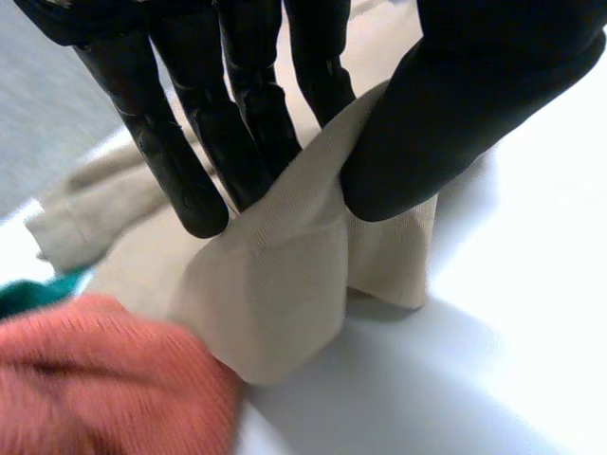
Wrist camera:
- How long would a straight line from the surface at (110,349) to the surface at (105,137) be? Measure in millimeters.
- 597 mm
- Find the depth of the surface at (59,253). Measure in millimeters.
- 299 mm
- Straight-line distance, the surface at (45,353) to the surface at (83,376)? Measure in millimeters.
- 16 mm
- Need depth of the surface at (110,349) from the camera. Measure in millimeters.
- 140 mm
